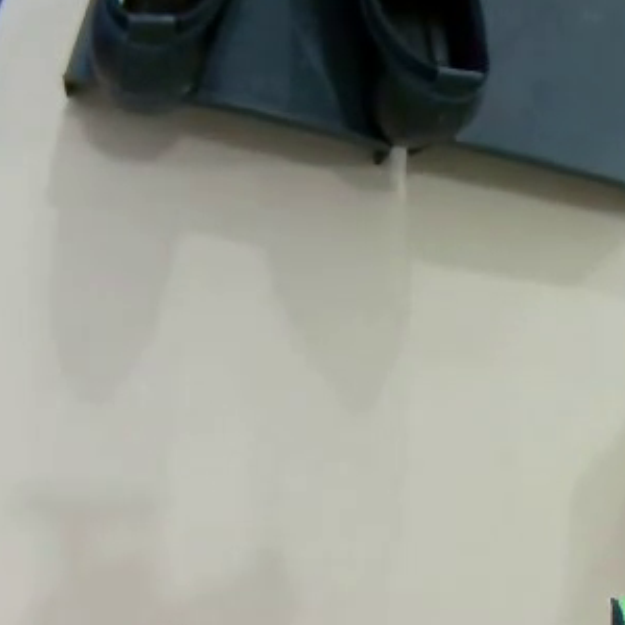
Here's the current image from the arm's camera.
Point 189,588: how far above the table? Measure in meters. 0.000 m.
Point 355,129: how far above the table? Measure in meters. 0.059 m.
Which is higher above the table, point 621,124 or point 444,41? Point 444,41.
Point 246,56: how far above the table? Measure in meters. 0.069 m.
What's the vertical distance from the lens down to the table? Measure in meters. 0.471 m.
